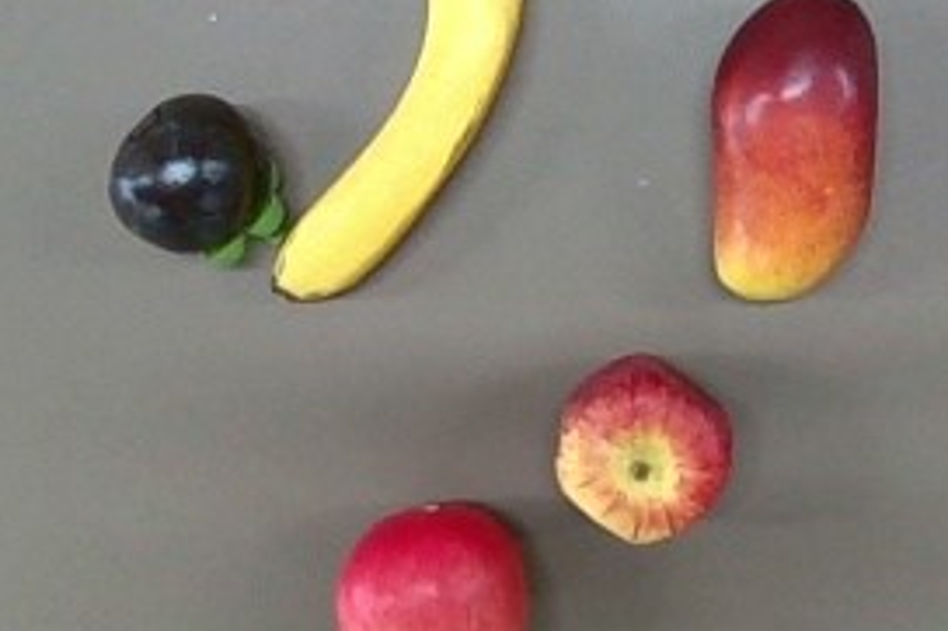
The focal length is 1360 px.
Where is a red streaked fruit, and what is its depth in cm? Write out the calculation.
Location: (643, 451)
Edge pixels: (579, 386), (705, 511)
Apparent size = sqrt((705 - 579)**2 + (511 - 386)**2) = 177 px
Actual size ~ 6.7 cm
Distance from the camera = focal length * actual size / apparent size = 1360 * 6.7 / 177 = 51.5 cm
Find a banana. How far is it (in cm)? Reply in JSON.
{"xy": [343, 238], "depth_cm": 53.3}
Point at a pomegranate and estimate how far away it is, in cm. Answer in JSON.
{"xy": [433, 604], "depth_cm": 51.5}
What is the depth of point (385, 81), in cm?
55.7
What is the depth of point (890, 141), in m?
0.551
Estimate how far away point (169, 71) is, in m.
0.560
